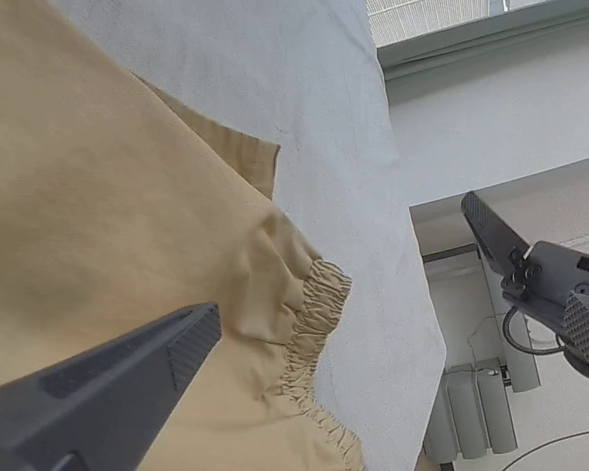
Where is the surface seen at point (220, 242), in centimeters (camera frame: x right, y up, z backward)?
(-3.5, -0.4, -18.1)

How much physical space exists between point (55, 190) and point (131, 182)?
3.0cm

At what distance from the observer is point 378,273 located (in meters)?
0.55

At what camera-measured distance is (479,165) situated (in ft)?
5.70

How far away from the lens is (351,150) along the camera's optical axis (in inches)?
21.85

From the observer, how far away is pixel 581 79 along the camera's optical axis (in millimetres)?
1445

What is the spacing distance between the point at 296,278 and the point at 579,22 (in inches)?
87.09

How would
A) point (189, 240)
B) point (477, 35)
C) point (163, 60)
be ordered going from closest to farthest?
1. point (189, 240)
2. point (163, 60)
3. point (477, 35)

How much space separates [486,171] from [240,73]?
1780mm

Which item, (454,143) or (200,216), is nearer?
(200,216)

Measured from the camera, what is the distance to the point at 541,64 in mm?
1530

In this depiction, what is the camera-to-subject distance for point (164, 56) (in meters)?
0.20

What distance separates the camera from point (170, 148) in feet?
0.50

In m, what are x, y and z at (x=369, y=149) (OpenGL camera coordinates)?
(0.139, 0.159, -0.676)

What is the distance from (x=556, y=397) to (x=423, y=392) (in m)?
2.21

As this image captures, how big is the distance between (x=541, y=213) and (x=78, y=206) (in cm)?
268.1

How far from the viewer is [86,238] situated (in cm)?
13.0

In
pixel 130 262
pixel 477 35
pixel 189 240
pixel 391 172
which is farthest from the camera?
pixel 477 35

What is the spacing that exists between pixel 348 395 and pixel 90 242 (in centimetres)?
30.5

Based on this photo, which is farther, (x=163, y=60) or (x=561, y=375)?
(x=561, y=375)

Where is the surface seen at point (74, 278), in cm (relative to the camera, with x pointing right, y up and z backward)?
(-7.5, -1.8, -12.6)

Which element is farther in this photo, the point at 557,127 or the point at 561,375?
the point at 561,375

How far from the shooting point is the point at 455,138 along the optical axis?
177.6cm
